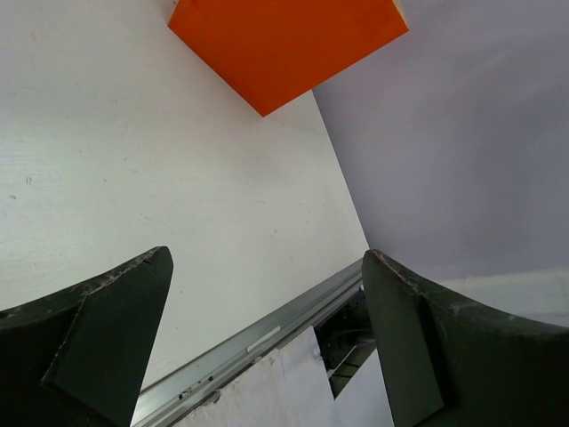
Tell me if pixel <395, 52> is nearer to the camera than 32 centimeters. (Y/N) N
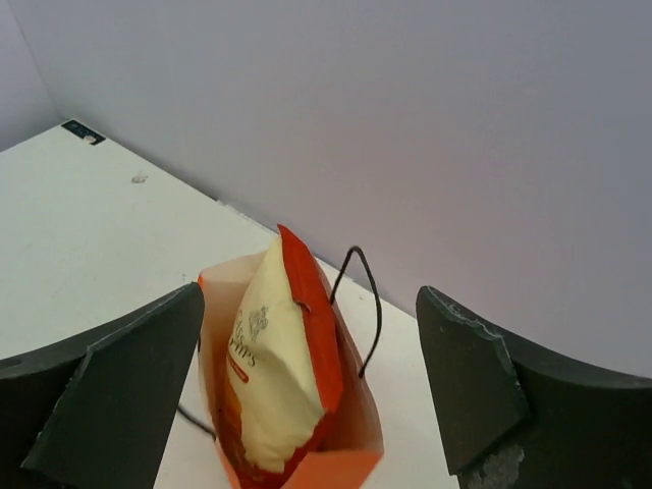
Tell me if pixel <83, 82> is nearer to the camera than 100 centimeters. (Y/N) Y
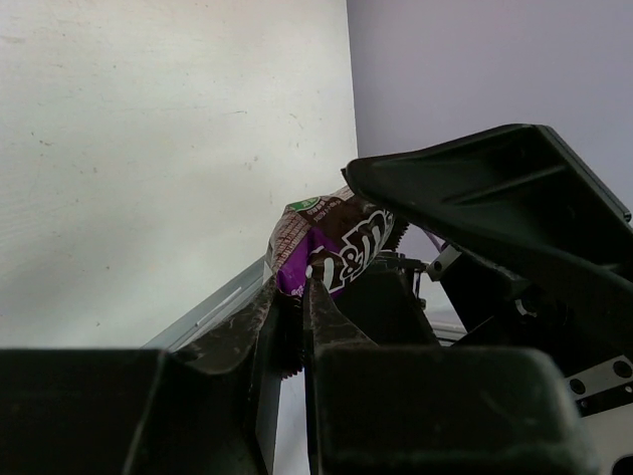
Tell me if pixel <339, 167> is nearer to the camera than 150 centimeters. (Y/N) Y
